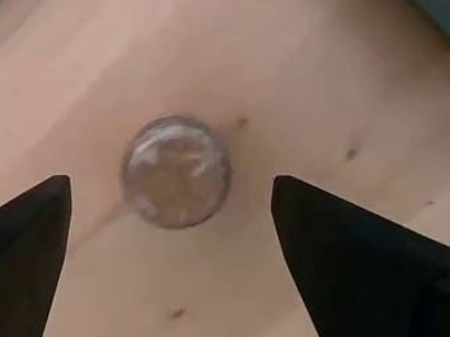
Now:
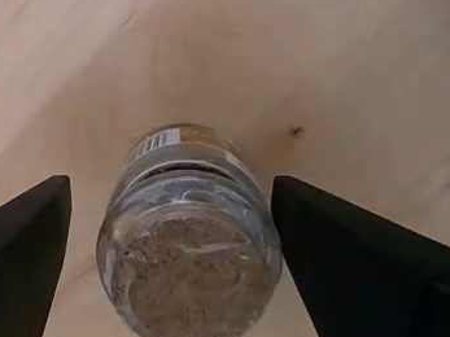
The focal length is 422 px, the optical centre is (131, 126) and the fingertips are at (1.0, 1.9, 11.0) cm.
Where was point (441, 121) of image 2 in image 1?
[337, 114]
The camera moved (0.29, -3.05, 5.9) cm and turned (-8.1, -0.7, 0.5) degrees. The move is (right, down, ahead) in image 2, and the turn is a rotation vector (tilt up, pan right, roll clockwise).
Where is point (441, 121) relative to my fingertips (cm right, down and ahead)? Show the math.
Same point in image 1: (337, 114)
Lens distortion: small
Corrected for the turn = (337, 114) rotated by (8.1, 0.7, -0.5) degrees = (346, 52)
Disparity in x = 346 - 441 = -95 px
Pixels from centre = 346 - 131 = 215 px
Depth = (focal length * move right - pixels from centre * move ahead) / disparity = (422 * 0.29 - 215 * 5.9) / (-95) = (122.38 - 1268.5) / (-95) = -1146.12 / (-95) = 12.1 cm
Right of the camera = (x - centre x) * depth / focal length = (441 - 131) * 12.1 / 422 = 8.9 cm
Down from the camera = (y - centre y) * depth / focal length = (121 - 126) * 12.1 / 422 = -0.1 cm
Offset = (right, down, depth) - fingertips = (8.9, -0.1, 12.1) - (1.0, 1.9, 11.0) = (7.9, -2.0, 1.1) cm
Between the fingers? no
